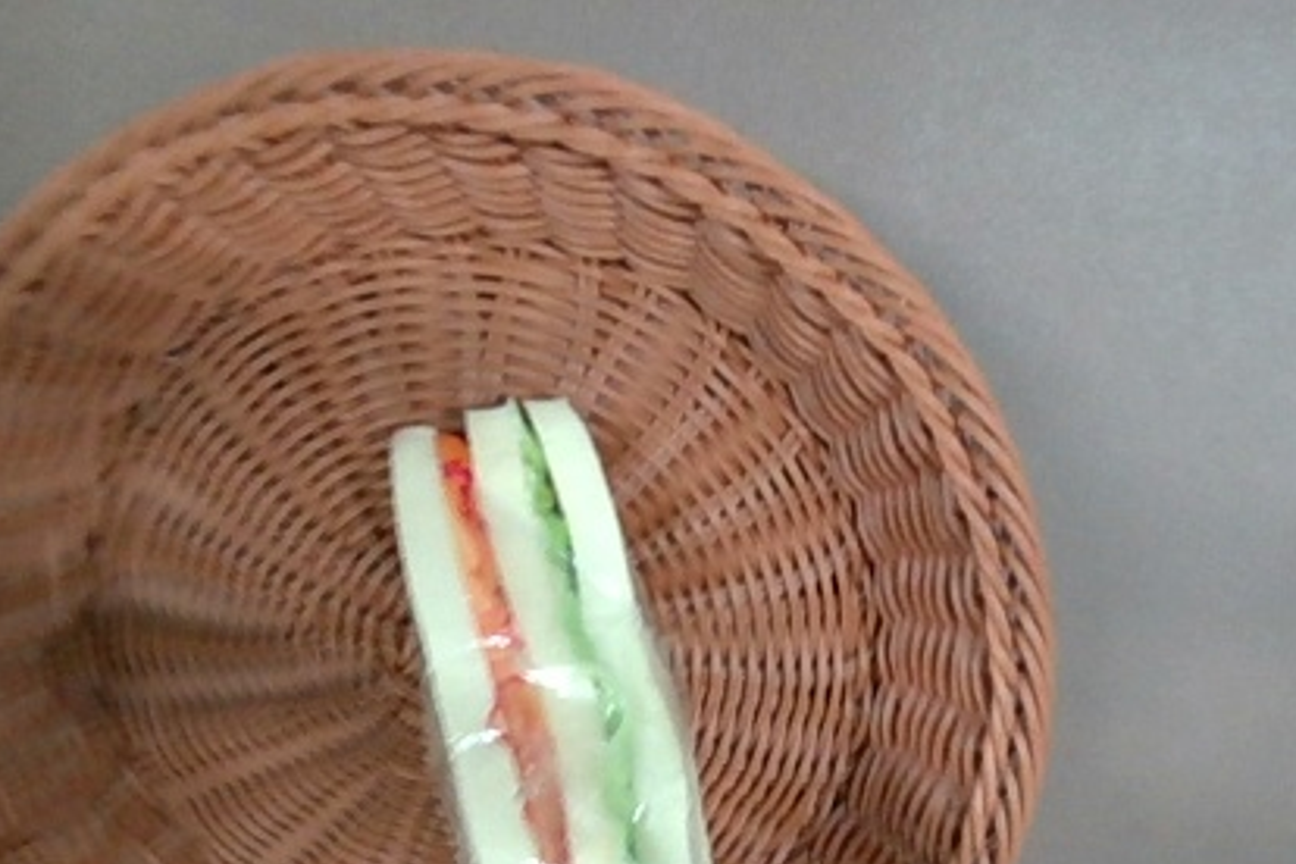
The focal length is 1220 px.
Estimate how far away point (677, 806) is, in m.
0.254
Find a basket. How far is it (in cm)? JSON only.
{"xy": [139, 637], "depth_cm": 33.7}
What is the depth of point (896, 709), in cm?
32.7
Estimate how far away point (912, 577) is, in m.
0.308
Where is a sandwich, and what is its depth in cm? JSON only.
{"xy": [568, 768], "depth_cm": 25.1}
